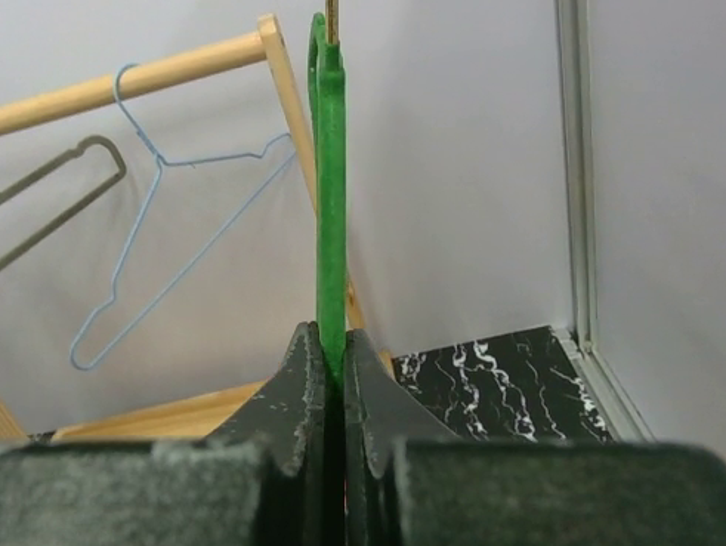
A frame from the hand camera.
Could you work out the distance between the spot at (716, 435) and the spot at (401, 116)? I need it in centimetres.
51.5 cm.
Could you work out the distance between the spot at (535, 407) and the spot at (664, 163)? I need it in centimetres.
39.0 cm.
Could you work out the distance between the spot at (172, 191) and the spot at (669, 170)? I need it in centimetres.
61.0 cm.
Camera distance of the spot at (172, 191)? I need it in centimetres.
79.6 cm.
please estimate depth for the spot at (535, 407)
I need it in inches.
32.7 in.
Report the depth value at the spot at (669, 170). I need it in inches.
23.0 in.
